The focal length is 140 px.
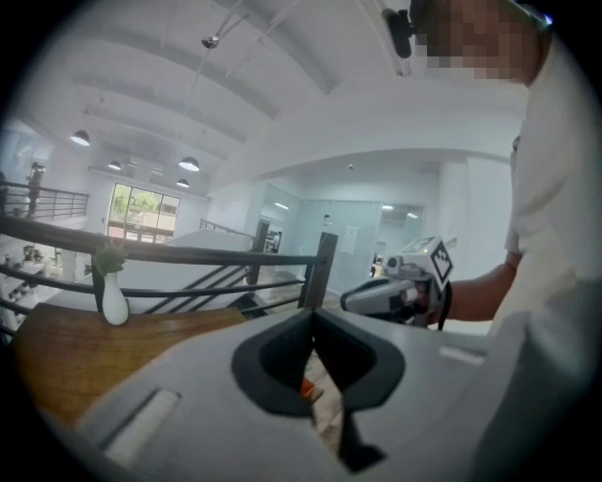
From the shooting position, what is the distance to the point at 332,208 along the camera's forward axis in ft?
13.186

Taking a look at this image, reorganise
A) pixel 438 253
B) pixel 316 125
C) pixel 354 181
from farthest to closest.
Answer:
pixel 354 181, pixel 316 125, pixel 438 253

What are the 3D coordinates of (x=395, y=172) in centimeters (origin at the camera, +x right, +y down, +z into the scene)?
(213.2, -162.2, 297.1)

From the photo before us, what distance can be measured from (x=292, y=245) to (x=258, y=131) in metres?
3.648

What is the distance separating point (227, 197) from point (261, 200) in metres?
1.773

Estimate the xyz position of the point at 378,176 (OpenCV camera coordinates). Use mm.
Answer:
(1791, -1595, 3236)

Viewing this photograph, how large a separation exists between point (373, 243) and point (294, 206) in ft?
9.215

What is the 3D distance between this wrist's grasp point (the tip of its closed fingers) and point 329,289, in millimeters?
3957

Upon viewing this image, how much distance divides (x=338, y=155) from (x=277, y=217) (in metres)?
3.260

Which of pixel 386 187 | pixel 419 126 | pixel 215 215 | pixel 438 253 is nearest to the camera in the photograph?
pixel 438 253

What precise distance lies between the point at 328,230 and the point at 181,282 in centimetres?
353.6

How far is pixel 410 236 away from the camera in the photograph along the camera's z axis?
291.0 centimetres

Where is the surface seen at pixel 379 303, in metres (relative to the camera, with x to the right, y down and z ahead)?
(0.092, 0.083, 0.162)

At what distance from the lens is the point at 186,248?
1.814 ft

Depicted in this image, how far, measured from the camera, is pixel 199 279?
1.829 m

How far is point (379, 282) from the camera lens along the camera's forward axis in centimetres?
22.3

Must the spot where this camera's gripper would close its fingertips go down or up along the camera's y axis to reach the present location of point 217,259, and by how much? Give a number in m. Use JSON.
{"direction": "down", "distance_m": 0.054}

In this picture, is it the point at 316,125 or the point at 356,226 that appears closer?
the point at 316,125

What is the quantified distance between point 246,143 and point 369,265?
4768mm

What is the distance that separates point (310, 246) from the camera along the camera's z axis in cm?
436.0

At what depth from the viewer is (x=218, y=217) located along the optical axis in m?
4.761

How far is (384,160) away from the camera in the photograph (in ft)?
4.606

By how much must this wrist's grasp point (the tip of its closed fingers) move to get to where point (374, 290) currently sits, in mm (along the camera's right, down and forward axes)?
(81, 16, 64)

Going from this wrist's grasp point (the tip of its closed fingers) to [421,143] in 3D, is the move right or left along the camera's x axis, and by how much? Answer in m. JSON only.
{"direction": "right", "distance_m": 1.058}

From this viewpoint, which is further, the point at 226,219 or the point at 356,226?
the point at 226,219

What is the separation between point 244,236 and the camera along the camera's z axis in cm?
248.9

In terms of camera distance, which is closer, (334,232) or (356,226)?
(356,226)
